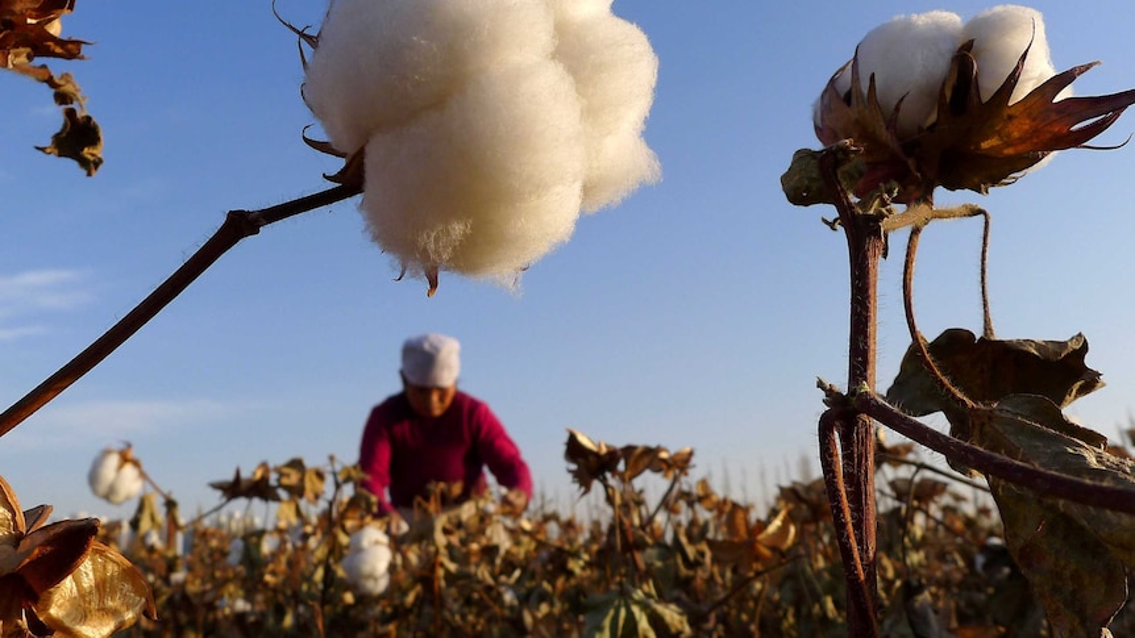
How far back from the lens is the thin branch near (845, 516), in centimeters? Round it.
That's 34 cm.
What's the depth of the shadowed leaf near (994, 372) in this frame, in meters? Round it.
Close to 0.41 m.
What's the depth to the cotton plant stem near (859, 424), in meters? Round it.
The cotton plant stem near (859, 424) sits about 0.35 m away.
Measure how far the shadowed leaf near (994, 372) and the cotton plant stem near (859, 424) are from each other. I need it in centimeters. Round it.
8 cm or so.
